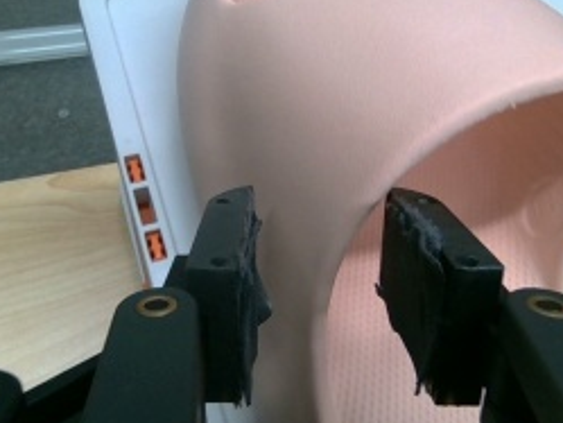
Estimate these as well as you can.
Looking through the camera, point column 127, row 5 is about 18.8 cm away.
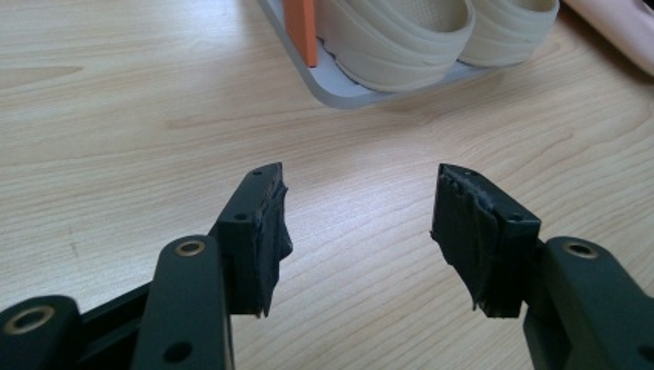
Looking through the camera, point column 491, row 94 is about 28.4 cm away.
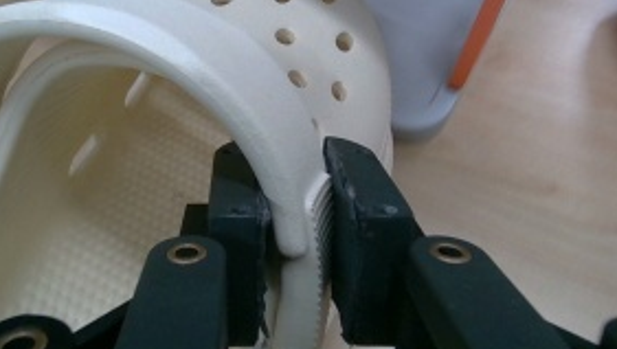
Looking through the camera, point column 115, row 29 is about 7.5 cm away.
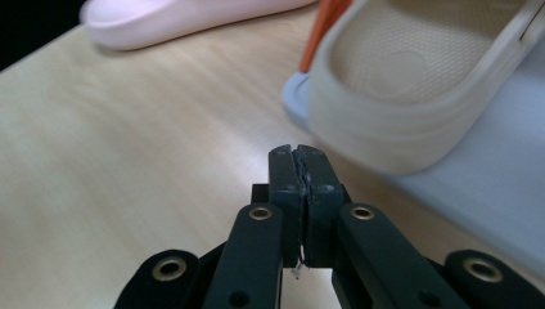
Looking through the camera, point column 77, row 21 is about 32.7 cm away.
